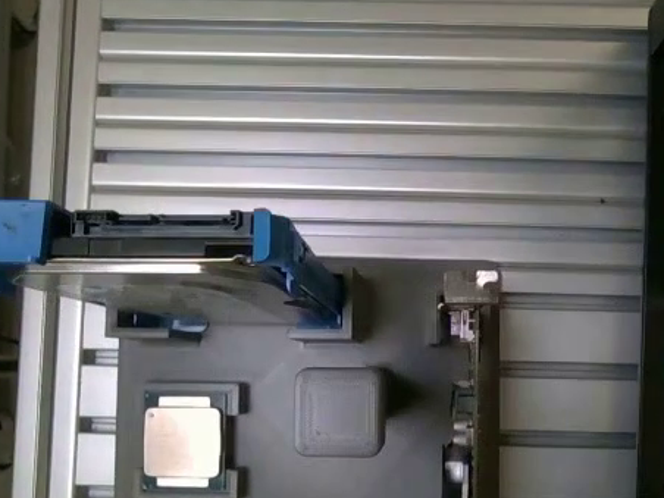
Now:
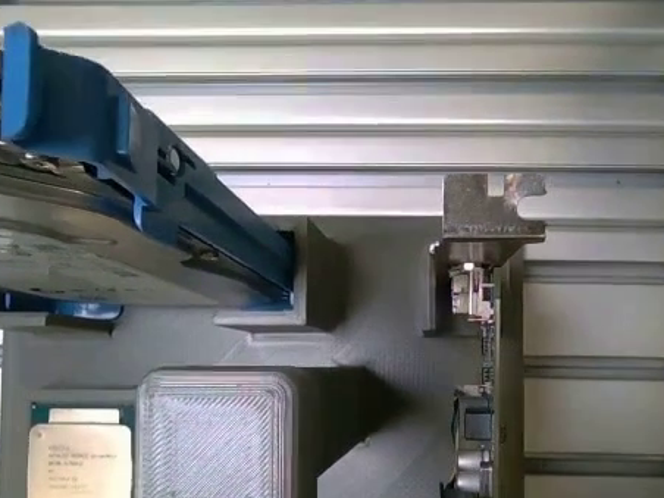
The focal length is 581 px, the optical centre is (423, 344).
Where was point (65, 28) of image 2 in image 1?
[159, 116]
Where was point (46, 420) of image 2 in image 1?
[156, 405]
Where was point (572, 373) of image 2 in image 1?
[529, 373]
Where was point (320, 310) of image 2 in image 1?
[355, 328]
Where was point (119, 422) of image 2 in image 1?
[210, 406]
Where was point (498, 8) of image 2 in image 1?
[478, 110]
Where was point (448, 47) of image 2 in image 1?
[443, 138]
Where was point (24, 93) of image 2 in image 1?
[267, 241]
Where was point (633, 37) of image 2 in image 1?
[574, 134]
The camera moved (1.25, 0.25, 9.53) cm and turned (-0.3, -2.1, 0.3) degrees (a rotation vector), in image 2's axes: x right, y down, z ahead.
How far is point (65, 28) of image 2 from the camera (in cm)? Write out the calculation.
Same point in image 1: (159, 116)
Lens distortion: small
With the camera's turn undone = (159, 116) rotated by (0.3, 2.1, -0.3) degrees = (183, 117)
Shift in x = 183 − 65 = 118 px
Pixels from centre = 183 − 423 = -240 px
Depth = (focal length × move right − pixels from centre × move ahead) ÷ shift = (581 × 1.25 − (-240) × 9.53) ÷ 118 = (726.25 − (-2287.2)) ÷ 118 = 3013.45 ÷ 118 = 25.5 cm
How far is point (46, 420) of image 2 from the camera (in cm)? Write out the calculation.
Same point in image 1: (156, 405)
Lens distortion: small
With the camera's turn undone = (156, 405) rotated by (0.3, 2.1, -0.3) degrees = (182, 402)
Shift in x = 182 − 46 = 136 px
Pixels from centre = 182 − 423 = -241 px
Depth = (focal length × move right − pixels from centre × move ahead) ÷ shift = (581 × 1.25 − (-241) × 9.53) ÷ 136 = (726.25 − (-2296.73)) ÷ 136 = 3022.98 ÷ 136 = 22.2 cm
